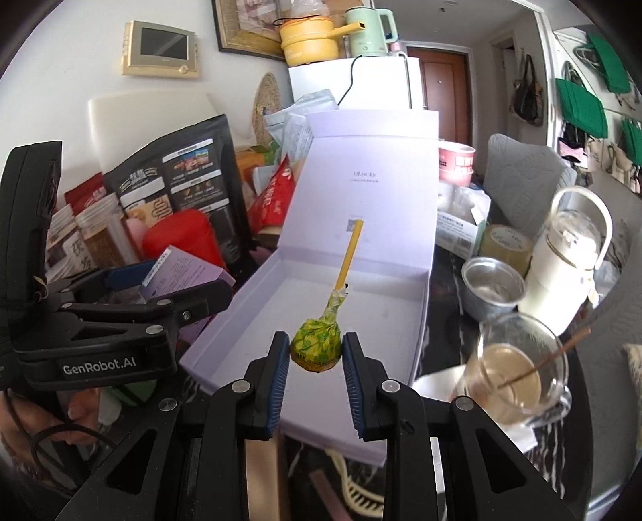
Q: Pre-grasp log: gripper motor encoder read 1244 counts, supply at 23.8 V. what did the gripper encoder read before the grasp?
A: It read 1244 counts.
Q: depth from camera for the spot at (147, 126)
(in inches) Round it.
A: 14
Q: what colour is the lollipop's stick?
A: Yellow-orange
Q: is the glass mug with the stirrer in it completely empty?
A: No, it has a light brown drink in it
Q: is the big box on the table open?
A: Yes, its lid is standing up.
